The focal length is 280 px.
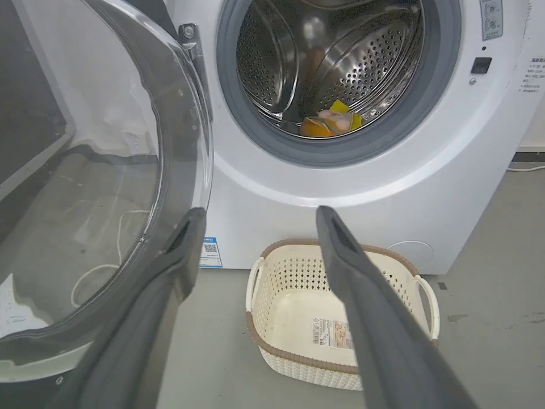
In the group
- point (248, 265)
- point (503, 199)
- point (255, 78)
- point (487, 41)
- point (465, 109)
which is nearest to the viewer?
point (487, 41)

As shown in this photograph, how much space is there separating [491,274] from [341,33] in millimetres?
709

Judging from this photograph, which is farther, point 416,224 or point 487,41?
point 416,224

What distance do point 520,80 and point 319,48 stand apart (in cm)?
47.1

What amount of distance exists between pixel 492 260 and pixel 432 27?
0.623 meters

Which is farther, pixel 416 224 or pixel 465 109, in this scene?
pixel 416 224

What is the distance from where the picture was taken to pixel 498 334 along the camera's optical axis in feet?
1.870

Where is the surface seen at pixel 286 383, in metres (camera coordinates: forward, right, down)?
(0.517, 0.027, 0.333)

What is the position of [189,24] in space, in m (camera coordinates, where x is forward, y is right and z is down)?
(0.372, -0.115, -0.250)

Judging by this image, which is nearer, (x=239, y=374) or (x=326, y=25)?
(x=239, y=374)

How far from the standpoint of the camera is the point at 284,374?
497 mm

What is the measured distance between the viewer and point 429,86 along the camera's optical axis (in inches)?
15.96

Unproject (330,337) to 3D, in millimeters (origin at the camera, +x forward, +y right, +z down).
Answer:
(576, 118, 274)

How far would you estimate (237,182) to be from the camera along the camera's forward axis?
20.41 inches

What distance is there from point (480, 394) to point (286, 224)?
464mm

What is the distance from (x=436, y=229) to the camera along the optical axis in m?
0.561

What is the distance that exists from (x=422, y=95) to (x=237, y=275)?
551mm

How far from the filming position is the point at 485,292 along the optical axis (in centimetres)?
64.5

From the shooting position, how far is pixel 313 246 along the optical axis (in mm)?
585

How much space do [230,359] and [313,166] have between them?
41.3cm

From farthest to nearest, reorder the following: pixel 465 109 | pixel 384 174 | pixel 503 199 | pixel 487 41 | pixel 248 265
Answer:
pixel 503 199
pixel 248 265
pixel 384 174
pixel 465 109
pixel 487 41

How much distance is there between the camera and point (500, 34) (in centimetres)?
35.5

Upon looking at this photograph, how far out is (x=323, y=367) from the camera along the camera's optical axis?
40.1 centimetres
